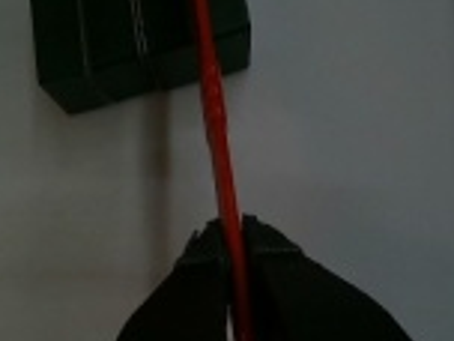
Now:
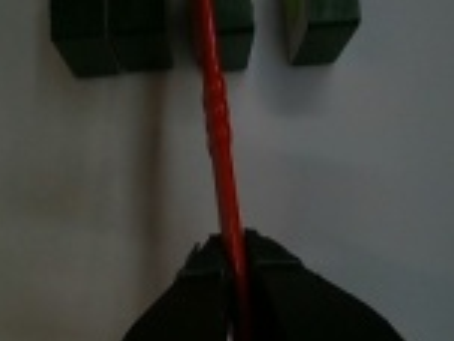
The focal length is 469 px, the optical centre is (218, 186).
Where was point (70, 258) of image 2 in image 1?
[77, 277]
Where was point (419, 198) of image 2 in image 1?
[394, 168]
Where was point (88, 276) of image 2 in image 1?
[94, 291]
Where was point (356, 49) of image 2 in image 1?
[321, 40]
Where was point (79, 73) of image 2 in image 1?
[70, 110]
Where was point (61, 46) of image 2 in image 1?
[49, 89]
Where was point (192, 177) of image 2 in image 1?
[180, 186]
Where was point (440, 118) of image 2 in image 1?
[407, 89]
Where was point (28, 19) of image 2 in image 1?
[22, 70]
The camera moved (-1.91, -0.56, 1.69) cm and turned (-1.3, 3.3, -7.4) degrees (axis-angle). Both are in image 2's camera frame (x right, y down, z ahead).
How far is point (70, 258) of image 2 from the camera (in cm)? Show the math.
Match in image 1: (77, 277)
Lens distortion: small, but non-square pixels can throw off triangulation
Depth ~ 20.1 cm
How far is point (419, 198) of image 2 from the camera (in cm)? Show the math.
Match in image 1: (394, 168)
Lens distortion: small
Without the rotation = (394, 168) rotated by (1.3, -3.3, 7.4) degrees = (365, 178)
Shift in x = 365 - 419 = -54 px
Pixels from centre = 365 - 218 = 147 px
Depth = (focal length * move right - pixels from centre * move ahead) / shift = (469 * (-1.91) - 147 * 1.69) / (-54) = (-895.79 - 248.43) / (-54) = -1144.22 / (-54) = 21.2 cm
